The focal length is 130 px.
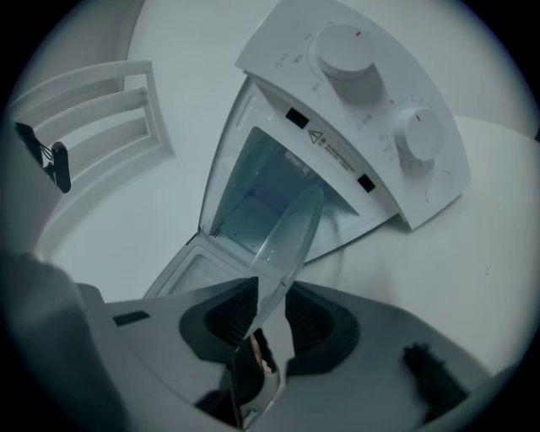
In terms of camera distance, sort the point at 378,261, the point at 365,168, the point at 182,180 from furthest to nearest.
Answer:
the point at 182,180, the point at 378,261, the point at 365,168

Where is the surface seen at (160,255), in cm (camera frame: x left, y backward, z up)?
(43.8, -39.8, -15.0)

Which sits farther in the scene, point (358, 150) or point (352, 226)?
point (352, 226)

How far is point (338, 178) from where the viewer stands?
0.13m

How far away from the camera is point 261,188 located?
47.9cm

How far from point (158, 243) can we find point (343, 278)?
0.62 metres

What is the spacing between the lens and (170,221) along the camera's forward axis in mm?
483

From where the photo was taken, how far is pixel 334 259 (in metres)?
0.21

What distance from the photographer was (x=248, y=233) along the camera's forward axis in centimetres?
40.5

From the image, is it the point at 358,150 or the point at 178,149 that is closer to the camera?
the point at 358,150

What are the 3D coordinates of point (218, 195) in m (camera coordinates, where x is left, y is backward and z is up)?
(0.090, -0.206, 0.037)

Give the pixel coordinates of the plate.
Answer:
(287, 245)

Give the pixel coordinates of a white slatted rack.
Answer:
[94, 110]

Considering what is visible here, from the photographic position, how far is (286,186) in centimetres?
44.4

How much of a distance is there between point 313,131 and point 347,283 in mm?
200

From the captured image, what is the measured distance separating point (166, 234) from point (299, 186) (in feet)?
1.87

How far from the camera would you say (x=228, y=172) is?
0.564ft

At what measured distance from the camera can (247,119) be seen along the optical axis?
0.12 m

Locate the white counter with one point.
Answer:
[405,278]

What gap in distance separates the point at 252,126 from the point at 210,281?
0.31 m
